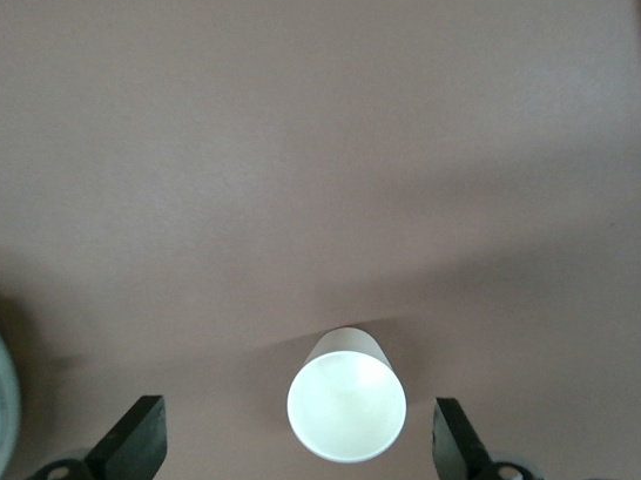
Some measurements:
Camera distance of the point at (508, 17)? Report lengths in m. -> 0.337 meters.
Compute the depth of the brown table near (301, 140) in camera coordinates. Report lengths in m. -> Maybe 0.356 meters.
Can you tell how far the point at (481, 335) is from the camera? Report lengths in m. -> That's 0.365 meters.
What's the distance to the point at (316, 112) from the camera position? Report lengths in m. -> Close to 0.353 meters.
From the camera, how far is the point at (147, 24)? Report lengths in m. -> It's 0.352 meters away.
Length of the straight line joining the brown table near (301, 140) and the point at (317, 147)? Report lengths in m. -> Looks like 0.014 meters.
